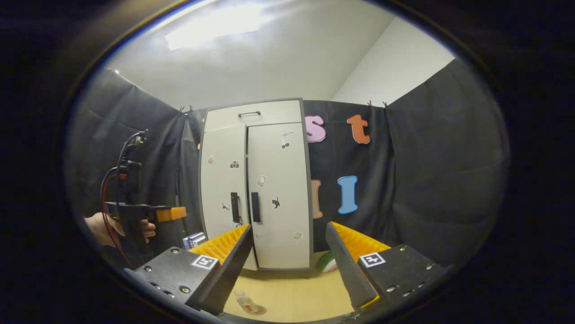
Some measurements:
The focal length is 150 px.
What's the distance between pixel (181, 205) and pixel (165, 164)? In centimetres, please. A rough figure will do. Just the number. 37
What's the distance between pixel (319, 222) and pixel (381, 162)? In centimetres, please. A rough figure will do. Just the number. 73
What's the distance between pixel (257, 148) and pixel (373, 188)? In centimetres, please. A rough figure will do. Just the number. 95
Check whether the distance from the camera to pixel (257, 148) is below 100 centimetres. yes
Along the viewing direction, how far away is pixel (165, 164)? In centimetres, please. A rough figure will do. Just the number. 78
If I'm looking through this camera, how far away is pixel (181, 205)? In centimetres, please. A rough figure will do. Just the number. 81
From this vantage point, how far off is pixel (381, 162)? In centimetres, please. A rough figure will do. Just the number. 100
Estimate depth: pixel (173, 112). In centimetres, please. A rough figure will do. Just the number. 81
